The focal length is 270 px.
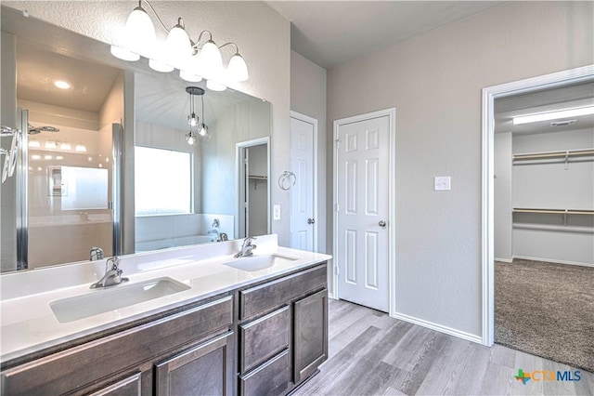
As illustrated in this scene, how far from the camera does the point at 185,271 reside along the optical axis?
4.83 ft

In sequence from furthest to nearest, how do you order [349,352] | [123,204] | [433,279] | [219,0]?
1. [433,279]
2. [349,352]
3. [219,0]
4. [123,204]

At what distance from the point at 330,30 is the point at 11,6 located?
2.13 meters

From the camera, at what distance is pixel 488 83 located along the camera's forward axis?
2.22m

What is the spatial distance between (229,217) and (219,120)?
0.68m

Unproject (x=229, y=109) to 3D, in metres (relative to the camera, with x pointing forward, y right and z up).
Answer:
(1.92, -0.47, 0.62)

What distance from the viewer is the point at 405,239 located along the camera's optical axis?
8.73 feet

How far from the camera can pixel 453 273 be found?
2393mm

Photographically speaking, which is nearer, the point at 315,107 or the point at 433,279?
the point at 433,279

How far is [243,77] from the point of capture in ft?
6.05

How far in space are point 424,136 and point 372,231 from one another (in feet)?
3.48

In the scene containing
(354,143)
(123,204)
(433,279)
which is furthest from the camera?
(354,143)

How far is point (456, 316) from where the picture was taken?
2.38 meters

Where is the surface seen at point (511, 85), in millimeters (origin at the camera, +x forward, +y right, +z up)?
(2115, 1665, 867)

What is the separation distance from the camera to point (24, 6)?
1.12 m

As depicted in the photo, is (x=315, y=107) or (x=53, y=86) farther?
(x=315, y=107)

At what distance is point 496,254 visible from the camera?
5.16 metres

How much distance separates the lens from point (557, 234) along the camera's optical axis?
492 cm

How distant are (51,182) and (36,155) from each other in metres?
0.12

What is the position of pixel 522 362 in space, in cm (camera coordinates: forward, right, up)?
(199, 165, -120)

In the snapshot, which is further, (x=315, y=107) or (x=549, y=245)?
(x=549, y=245)

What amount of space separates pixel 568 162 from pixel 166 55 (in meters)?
6.31

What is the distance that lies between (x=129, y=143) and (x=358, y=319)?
2441mm
